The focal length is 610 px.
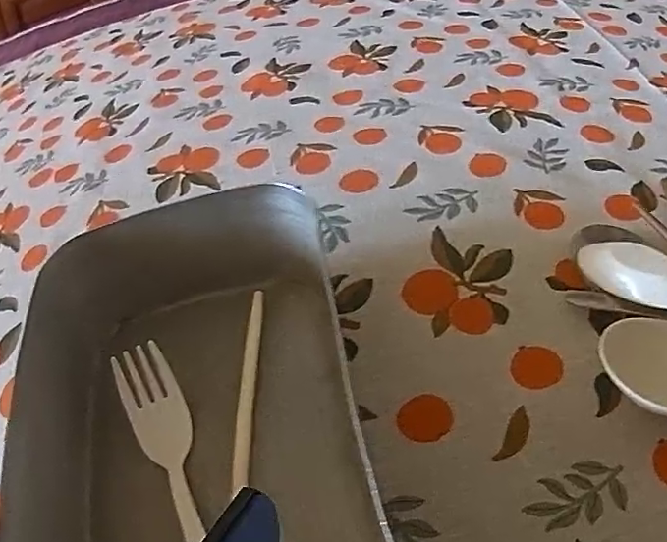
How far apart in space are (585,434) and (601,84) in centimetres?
27.6

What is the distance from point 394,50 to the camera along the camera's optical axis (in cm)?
44.7

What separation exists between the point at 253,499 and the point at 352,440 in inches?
4.41

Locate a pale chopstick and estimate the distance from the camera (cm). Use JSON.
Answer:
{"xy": [249, 406], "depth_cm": 23.1}

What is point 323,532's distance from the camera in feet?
0.64

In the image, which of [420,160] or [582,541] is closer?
[582,541]

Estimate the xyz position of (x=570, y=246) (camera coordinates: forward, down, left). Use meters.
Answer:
(0.268, -0.012, -0.110)

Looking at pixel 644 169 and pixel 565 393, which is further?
pixel 644 169

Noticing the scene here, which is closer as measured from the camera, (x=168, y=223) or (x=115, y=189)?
(x=168, y=223)

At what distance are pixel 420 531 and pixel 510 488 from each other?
0.04 meters

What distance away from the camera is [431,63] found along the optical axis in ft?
1.39

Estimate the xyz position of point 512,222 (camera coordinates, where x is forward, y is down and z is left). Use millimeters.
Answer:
(286, -24, -86)

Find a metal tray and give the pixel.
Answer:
(330,288)

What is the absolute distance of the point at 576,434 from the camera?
0.20 metres

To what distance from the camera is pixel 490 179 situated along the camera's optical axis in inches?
12.34

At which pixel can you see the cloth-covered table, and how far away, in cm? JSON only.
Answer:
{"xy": [507, 72], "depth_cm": 40.0}

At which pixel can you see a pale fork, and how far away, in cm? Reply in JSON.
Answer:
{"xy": [158, 415], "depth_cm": 22.5}

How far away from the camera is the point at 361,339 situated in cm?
25.0

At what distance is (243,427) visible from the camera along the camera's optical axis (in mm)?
224

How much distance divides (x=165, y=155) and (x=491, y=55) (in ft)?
0.80

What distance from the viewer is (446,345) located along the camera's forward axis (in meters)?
0.24
